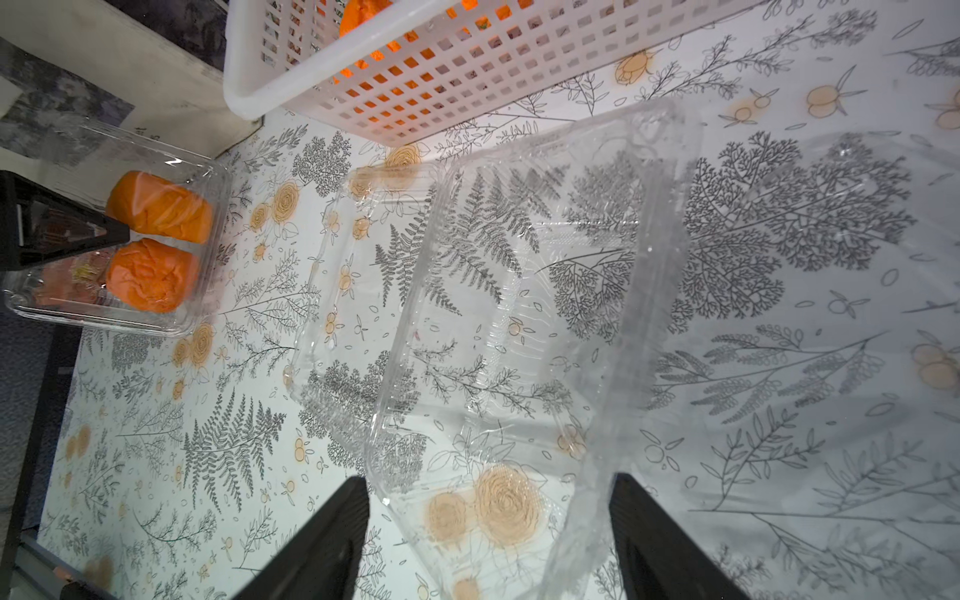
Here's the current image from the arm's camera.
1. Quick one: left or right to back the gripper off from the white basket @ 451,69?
Right.
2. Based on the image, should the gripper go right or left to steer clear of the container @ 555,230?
Left.
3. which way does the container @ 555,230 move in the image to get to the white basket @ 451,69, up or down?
Up.
